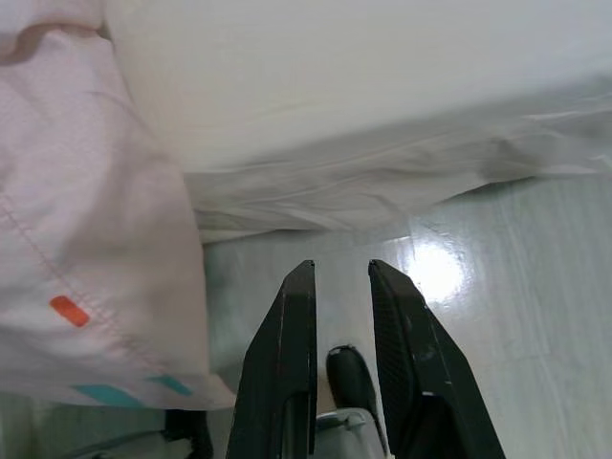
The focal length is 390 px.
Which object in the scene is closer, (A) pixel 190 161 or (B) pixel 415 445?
(B) pixel 415 445

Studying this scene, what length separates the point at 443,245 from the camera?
611 mm

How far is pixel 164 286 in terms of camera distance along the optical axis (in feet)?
0.553

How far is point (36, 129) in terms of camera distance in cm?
13.5

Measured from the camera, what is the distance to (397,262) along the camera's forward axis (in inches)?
24.28

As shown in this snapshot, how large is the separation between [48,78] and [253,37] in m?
0.107

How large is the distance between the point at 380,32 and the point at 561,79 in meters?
0.097

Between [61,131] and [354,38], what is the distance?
149 millimetres

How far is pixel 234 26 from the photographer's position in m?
0.210

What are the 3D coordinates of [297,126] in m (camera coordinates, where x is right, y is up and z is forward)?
(-0.006, 0.053, 0.205)

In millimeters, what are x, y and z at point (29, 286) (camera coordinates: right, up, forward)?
(-96, -20, 131)

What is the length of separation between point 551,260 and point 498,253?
78 mm

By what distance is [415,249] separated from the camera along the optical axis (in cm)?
61.6

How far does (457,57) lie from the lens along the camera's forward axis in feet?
0.662

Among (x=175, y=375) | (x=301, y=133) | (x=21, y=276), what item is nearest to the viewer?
(x=21, y=276)

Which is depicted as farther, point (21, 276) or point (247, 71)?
point (247, 71)

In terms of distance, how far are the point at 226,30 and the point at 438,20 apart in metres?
0.115

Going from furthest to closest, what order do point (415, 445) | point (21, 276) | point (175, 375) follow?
1. point (175, 375)
2. point (21, 276)
3. point (415, 445)

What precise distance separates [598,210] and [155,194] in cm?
66.7

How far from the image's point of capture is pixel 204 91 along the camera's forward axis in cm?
20.7

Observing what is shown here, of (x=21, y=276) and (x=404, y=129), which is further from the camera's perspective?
(x=404, y=129)

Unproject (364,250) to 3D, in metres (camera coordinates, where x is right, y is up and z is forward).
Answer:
(0.091, -0.037, 0.621)

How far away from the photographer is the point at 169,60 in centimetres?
21.0
